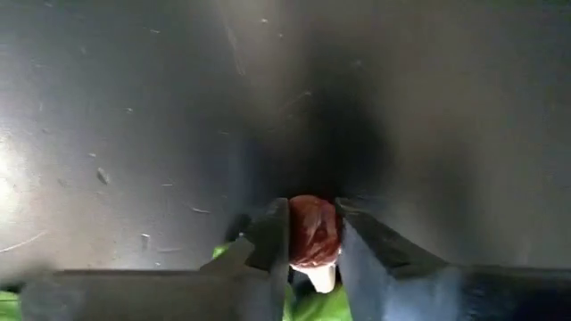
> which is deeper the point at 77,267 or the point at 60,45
the point at 77,267
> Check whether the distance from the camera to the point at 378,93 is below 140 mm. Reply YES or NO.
YES
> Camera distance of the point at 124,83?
roughly 103 mm
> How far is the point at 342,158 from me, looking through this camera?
roughly 105 mm
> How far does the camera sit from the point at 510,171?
roughly 102 mm
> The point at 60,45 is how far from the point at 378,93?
roughly 113 mm
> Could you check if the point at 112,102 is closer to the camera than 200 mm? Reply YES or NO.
YES
